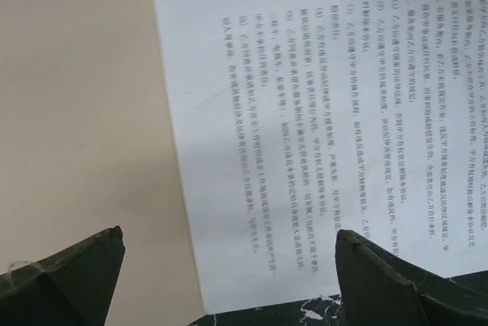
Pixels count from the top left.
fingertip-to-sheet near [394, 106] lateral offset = Right by 0.100 meters.
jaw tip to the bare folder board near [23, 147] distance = 0.147 meters.
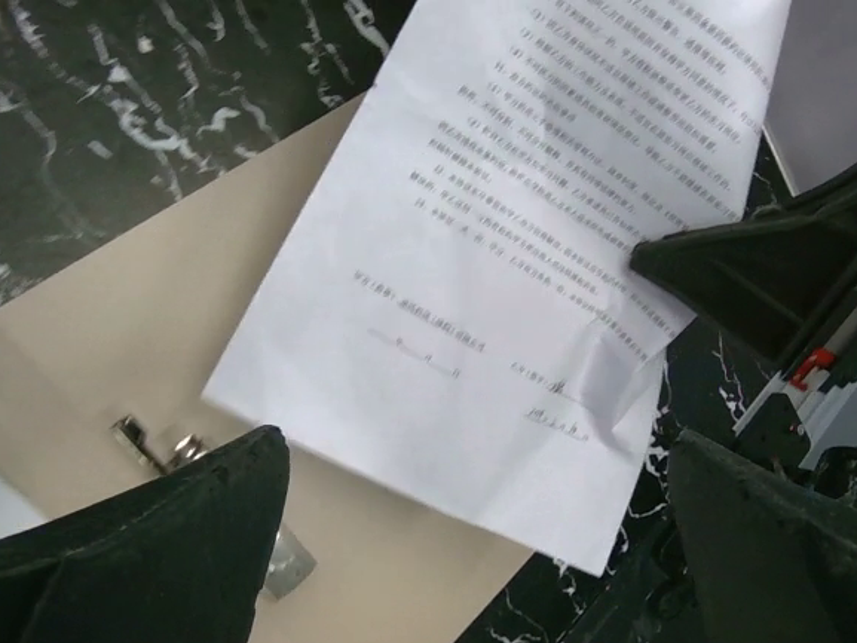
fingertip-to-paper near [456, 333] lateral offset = Left by 0.011 meters.
